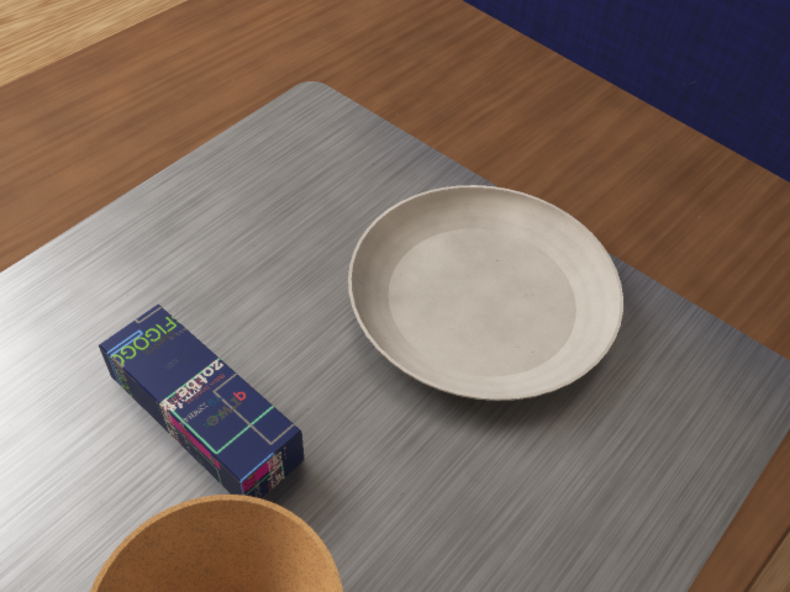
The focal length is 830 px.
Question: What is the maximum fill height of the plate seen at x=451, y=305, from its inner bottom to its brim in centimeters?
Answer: 1.6

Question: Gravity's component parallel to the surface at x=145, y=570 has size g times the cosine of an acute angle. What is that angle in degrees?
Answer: 29

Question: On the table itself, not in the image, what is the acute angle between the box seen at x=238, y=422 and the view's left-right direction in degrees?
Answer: 43

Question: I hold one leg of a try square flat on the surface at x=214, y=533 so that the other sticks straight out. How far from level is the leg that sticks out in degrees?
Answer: 29

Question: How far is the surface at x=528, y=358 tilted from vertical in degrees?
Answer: 90

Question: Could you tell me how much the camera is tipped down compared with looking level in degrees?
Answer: 51

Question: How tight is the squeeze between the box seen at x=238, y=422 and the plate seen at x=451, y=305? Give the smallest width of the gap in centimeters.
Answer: 7.1

